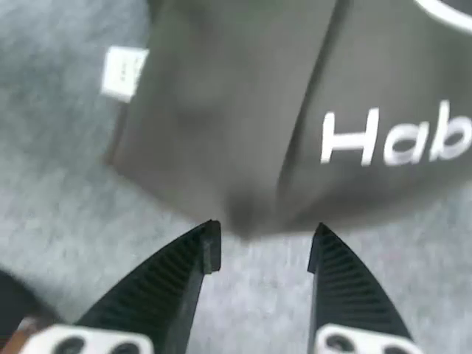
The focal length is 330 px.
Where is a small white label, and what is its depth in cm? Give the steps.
Pixel: (124, 72)
Endpoints: (112, 97), (128, 47)
Apparent size = sqrt((128 - 112)^2 + (97 - 47)^2) = 52 px
Actual size: about 2.4 cm
Depth = focal length * actual size / apparent size = 330 * 2.4 / 52 = 15.2 cm
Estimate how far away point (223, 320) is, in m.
0.222
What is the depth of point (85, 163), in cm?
16.6
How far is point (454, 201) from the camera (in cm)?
16.5
